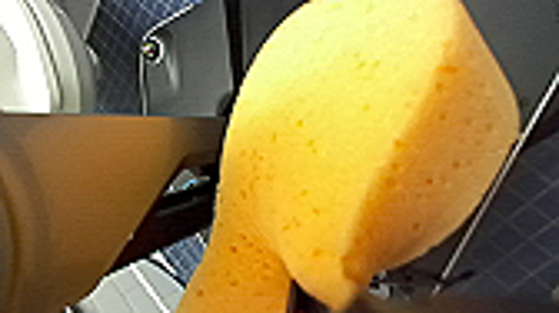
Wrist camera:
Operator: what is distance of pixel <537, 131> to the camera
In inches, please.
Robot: 12.7
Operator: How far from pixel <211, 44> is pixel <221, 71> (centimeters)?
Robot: 5.7
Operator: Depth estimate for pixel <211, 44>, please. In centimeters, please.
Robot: 52.1
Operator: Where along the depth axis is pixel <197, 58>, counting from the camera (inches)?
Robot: 21.1
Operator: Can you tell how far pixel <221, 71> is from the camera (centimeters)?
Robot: 50.9
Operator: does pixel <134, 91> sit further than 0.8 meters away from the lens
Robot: Yes
